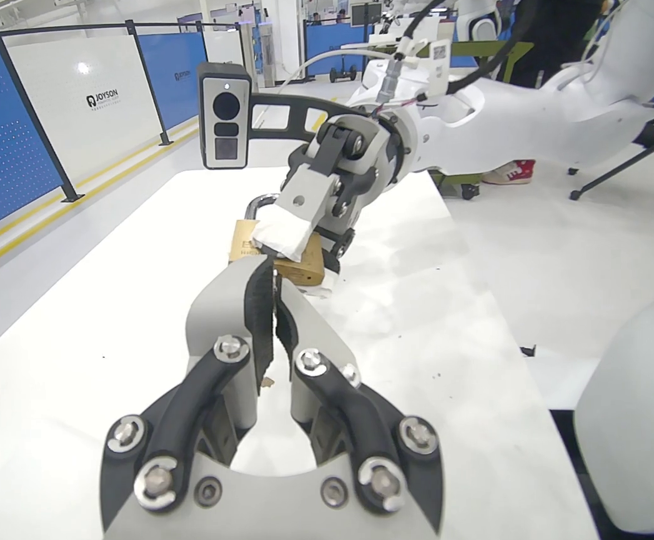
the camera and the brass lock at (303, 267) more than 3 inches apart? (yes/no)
Yes.
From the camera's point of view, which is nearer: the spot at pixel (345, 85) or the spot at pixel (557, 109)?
spot at pixel (557, 109)
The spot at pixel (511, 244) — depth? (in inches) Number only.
63.8
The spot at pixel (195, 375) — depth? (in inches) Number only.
2.9
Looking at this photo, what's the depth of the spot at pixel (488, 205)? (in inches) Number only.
76.7
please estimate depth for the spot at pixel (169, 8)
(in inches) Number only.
168.2
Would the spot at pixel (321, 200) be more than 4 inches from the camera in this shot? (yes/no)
Yes.
